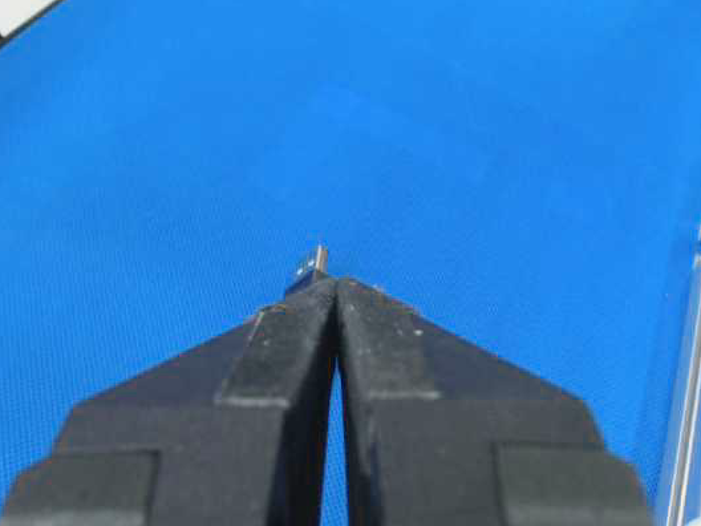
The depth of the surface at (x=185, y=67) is 0.328m.
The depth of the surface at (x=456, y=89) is 0.360m.
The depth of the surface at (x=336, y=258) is 0.285m.
